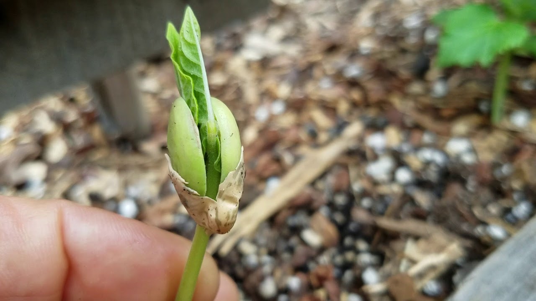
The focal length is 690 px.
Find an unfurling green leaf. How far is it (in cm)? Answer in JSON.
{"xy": [197, 91], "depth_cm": 10.8}
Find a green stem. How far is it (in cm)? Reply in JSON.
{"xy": [193, 266], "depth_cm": 12.2}
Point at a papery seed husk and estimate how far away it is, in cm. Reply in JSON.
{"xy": [208, 205], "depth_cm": 10.9}
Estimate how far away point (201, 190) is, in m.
0.11
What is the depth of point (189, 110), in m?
0.11
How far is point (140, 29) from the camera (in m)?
0.17
